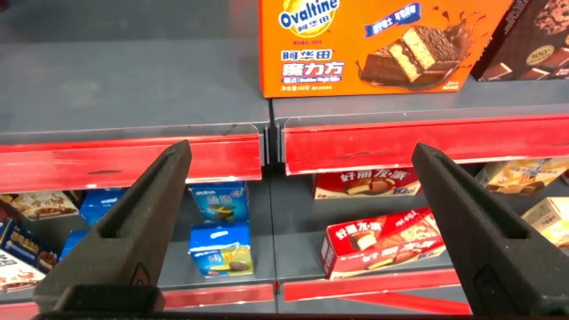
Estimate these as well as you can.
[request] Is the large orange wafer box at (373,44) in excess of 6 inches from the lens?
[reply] yes
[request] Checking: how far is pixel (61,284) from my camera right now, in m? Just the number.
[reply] 0.064
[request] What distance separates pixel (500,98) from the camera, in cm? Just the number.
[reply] 25.0
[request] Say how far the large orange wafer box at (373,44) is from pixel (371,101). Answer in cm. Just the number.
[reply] 4.9
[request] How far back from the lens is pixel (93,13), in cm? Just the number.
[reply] 35.5
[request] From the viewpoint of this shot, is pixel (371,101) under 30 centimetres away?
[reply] yes
